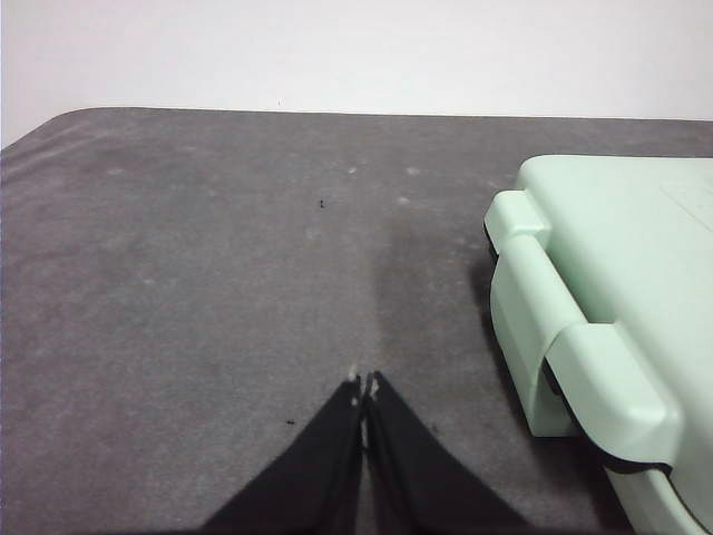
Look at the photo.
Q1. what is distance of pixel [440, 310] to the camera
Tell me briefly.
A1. The distance from the camera to pixel [440, 310] is 333 mm.

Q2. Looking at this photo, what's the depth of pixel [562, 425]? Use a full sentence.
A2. The distance between the camera and pixel [562, 425] comes out to 238 mm.

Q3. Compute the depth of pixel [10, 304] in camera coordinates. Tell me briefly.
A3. Pixel [10, 304] lies at roughly 324 mm from the camera.

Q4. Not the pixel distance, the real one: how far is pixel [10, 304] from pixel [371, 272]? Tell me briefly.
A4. Straight-line distance, pixel [10, 304] to pixel [371, 272]: 236 mm.

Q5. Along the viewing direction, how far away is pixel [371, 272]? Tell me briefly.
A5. Pixel [371, 272] appears at a camera distance of 367 mm.

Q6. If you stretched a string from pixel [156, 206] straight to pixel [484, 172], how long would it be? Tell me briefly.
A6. The Euclidean distance from pixel [156, 206] to pixel [484, 172] measures 321 mm.

